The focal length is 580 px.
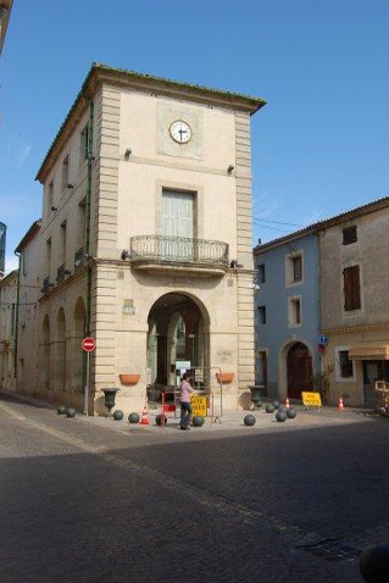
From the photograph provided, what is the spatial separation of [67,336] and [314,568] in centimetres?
2108

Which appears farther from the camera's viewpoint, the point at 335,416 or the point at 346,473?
the point at 335,416

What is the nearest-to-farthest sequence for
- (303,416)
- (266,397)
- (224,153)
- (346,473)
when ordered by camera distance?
(346,473)
(303,416)
(224,153)
(266,397)

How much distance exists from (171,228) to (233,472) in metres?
14.2

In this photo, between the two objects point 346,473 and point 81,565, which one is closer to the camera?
point 81,565

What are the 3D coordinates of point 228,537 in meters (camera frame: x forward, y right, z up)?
(5.67, 0.33, -2.38)

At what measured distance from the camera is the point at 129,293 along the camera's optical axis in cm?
2075

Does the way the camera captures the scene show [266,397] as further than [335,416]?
Yes

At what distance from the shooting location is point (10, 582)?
181 inches

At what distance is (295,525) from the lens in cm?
605

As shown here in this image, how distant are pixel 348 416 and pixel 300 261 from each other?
1174 centimetres

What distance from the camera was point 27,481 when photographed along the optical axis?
28.1 feet

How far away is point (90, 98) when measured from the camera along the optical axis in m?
22.7

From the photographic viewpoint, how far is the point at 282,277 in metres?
30.8

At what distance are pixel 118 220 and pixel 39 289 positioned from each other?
42.0ft

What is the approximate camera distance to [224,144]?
23082 mm

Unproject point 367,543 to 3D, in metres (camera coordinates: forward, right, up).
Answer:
(5.42, 1.62, -2.35)

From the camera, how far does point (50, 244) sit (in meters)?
30.7

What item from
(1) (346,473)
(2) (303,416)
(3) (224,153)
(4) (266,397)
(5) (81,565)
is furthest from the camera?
(4) (266,397)

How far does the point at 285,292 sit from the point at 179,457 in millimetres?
20637

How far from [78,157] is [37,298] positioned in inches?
437

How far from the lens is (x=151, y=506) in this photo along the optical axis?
695cm

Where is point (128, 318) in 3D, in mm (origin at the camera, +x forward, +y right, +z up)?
(20606, -2325, -965)
